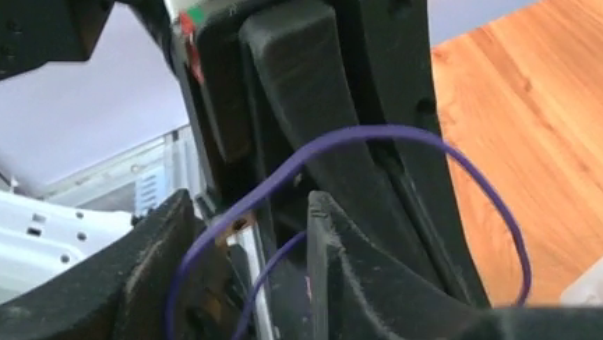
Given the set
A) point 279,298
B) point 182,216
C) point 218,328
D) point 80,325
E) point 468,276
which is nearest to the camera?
point 80,325

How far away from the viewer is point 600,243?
45.8 cm

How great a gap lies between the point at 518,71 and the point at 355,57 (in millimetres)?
490

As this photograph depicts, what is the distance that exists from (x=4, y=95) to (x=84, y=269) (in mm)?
649

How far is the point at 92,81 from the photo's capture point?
26.32 inches

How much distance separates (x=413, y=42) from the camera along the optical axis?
15.7 cm

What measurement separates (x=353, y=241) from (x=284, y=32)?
0.056 m

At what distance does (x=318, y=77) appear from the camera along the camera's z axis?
0.484 ft

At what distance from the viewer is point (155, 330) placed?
0.355 ft

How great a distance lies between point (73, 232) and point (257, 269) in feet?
0.671

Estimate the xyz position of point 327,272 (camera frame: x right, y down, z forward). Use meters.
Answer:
(0.005, 0.019, 0.116)

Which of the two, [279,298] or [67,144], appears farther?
[67,144]

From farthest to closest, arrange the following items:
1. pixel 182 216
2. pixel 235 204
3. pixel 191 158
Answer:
pixel 191 158 > pixel 235 204 > pixel 182 216

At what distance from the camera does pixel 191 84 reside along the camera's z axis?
16.0 centimetres

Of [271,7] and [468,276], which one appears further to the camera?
[468,276]

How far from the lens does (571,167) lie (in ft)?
1.666

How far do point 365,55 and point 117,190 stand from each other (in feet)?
1.958

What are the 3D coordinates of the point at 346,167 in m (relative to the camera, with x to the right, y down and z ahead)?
(0.012, -0.001, 0.160)

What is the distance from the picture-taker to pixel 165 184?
0.675m

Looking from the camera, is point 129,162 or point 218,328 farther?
point 129,162

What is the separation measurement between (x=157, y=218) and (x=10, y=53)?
0.153 m

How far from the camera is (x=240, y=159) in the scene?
0.577 feet

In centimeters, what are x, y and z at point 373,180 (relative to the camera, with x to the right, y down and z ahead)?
(1.9, 0.3, 16.3)
